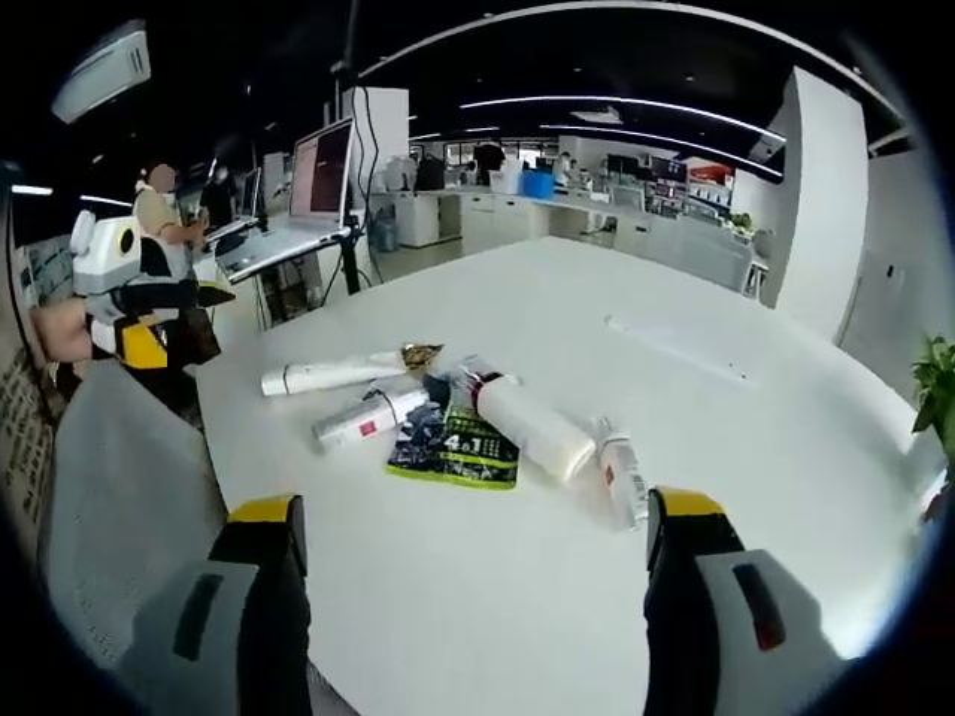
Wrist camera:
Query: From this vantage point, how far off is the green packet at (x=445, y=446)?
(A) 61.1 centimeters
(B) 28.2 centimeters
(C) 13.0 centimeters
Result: B
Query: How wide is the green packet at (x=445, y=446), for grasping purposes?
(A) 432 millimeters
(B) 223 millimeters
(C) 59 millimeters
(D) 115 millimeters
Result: D
